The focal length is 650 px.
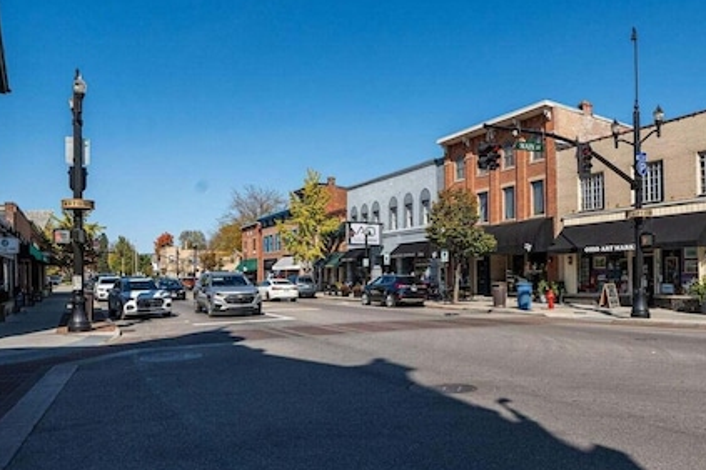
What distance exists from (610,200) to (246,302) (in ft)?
56.7

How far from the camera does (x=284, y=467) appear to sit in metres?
5.61

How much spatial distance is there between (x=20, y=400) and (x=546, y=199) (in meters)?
28.8

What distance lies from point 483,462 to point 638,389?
170 inches

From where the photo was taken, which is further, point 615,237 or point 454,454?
point 615,237

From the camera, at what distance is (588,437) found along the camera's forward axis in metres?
6.35

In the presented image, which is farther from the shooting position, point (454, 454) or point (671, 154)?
point (671, 154)

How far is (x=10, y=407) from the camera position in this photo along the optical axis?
8727 millimetres

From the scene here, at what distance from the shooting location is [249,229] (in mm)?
78647

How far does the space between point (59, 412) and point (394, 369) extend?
17.4 feet

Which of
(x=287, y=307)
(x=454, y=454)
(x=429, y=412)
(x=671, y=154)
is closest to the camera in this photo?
(x=454, y=454)

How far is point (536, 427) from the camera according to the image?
22.3 ft

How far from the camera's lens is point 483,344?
48.2ft

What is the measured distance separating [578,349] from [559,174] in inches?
819

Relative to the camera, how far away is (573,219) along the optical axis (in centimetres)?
3162

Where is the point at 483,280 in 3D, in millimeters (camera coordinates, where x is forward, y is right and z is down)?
(38698, 7853, 2789)

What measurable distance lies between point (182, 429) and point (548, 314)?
67.2 feet

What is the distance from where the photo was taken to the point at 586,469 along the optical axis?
211 inches

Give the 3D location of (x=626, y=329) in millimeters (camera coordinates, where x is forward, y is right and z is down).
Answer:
(18804, 8081, 2791)

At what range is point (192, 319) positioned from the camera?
25.0m

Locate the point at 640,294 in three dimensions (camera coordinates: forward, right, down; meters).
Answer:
(22.74, 10.22, 2.12)

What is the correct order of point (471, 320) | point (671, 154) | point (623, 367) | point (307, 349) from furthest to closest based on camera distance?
point (671, 154) > point (471, 320) > point (307, 349) > point (623, 367)
